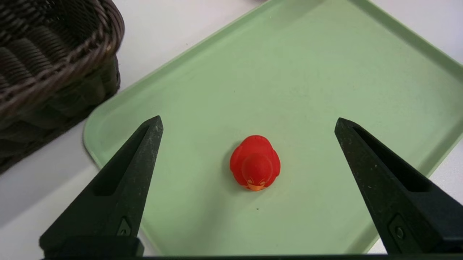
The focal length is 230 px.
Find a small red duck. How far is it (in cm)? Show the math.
Position in the image: (254, 160)
Endpoints: (234, 176), (275, 151)
Size in the image = sqrt((275 - 234)**2 + (176 - 151)**2) = 48 px
Physical size ~ 4.4 cm
Distance from the camera = focal length * physical size / size in the image = 230 * 4.4 / 48 = 21.1 cm
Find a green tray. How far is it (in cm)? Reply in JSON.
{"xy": [315, 61], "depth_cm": 28.3}
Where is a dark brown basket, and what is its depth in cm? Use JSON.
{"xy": [62, 34], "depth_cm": 27.3}
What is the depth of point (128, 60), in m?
0.282
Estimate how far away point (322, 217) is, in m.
0.217
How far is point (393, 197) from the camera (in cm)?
7.9
